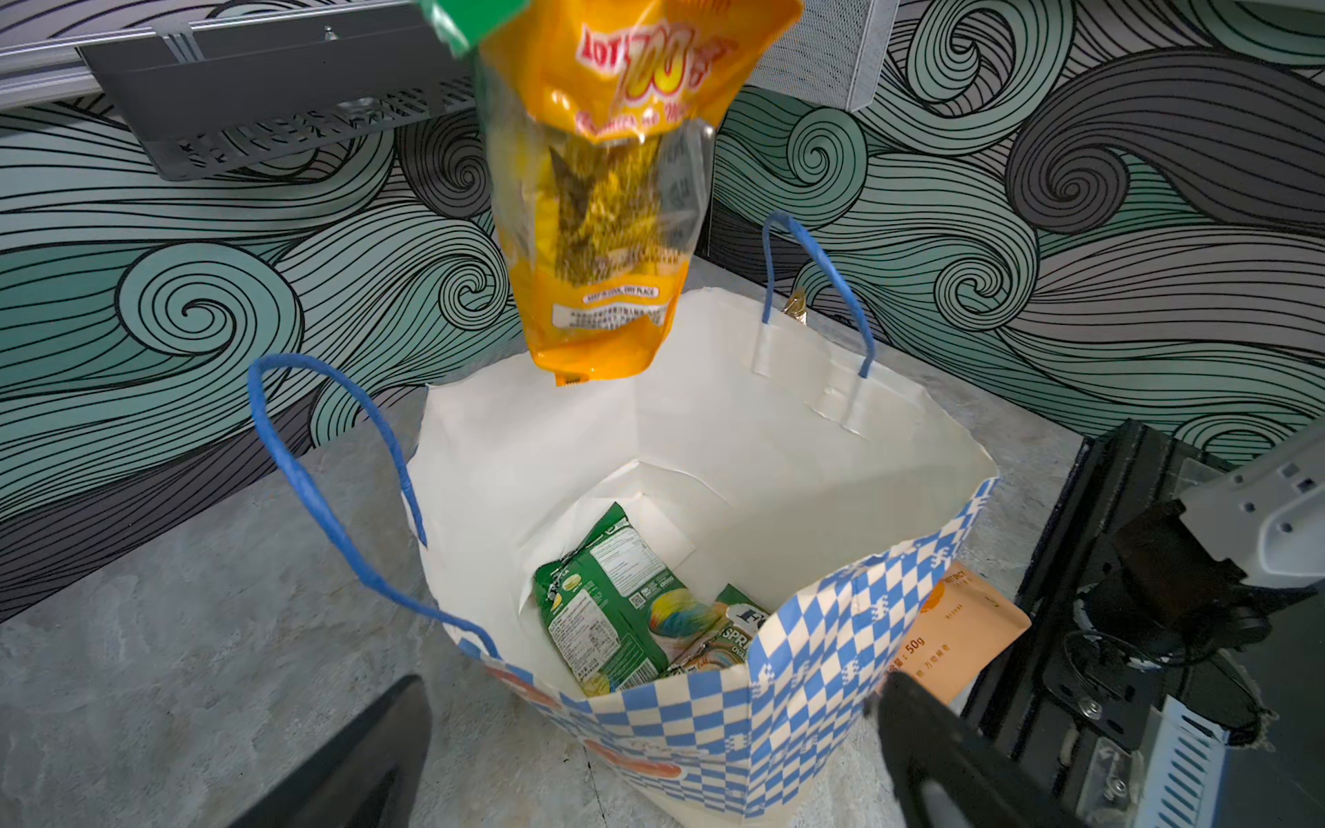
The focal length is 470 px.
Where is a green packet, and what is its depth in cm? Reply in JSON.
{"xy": [623, 616], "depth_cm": 41.8}
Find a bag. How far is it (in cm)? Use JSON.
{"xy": [789, 470], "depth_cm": 38.6}
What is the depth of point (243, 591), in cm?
48.2
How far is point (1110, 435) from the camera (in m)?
0.619
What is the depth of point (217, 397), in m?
0.531
